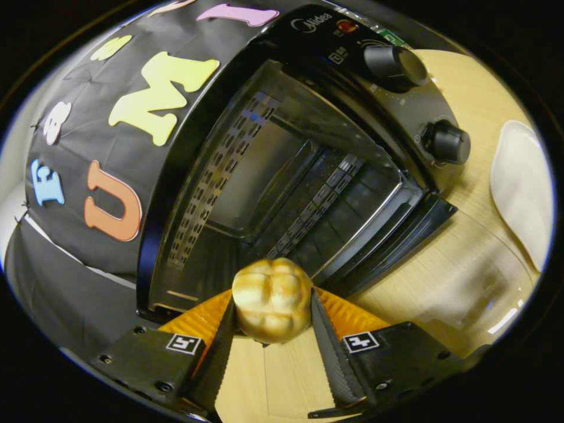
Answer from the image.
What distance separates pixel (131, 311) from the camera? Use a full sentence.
The z-distance from the camera to pixel (131, 311) is 367 mm.

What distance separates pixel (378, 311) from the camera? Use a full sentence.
The z-distance from the camera to pixel (378, 311) is 139 mm.

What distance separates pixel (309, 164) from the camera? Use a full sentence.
The z-distance from the camera to pixel (309, 164) is 286 mm.

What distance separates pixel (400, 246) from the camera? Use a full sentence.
The z-distance from the camera to pixel (400, 246) is 150 mm.

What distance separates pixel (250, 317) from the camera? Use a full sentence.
The z-distance from the camera to pixel (250, 317) is 104 mm.

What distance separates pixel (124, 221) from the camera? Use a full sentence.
The z-distance from the camera to pixel (124, 221) is 518 mm.

